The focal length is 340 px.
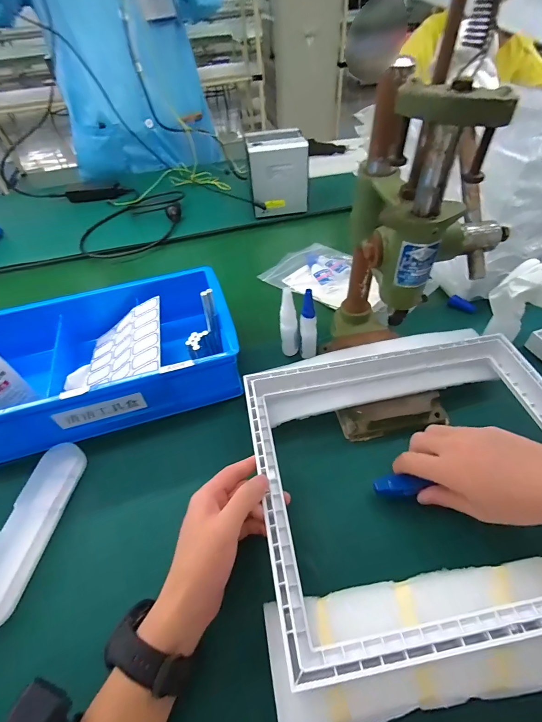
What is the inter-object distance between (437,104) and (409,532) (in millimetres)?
362

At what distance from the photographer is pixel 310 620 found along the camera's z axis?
0.896ft

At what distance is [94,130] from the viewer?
2.954 ft

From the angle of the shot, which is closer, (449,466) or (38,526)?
(449,466)

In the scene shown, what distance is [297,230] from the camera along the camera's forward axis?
0.778m

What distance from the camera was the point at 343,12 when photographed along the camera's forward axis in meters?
1.827

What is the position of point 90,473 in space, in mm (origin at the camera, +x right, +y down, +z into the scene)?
(-209, 130, 397)

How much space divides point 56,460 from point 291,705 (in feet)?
1.065

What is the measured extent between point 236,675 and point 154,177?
3.341 ft

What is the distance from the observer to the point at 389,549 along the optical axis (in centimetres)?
33.7

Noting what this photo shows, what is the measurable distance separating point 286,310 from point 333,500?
0.239m

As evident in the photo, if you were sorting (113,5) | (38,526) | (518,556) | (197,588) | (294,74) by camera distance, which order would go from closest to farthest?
(197,588) → (518,556) → (38,526) → (113,5) → (294,74)

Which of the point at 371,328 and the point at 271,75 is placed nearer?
the point at 371,328

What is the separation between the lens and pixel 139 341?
0.449 m

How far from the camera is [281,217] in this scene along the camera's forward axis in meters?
0.773

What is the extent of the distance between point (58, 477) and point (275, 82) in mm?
2440

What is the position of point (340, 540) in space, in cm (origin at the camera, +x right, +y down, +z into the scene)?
(7.0, 18.1, 34.7)

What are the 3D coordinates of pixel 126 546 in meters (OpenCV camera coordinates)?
(-0.145, 0.185, 0.342)

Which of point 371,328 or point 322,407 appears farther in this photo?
point 371,328

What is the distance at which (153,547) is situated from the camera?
13.69 inches

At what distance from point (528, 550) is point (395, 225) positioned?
314 millimetres

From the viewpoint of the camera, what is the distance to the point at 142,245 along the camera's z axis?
0.738 meters

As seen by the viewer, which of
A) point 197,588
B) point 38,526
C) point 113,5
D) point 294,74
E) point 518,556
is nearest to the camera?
point 197,588
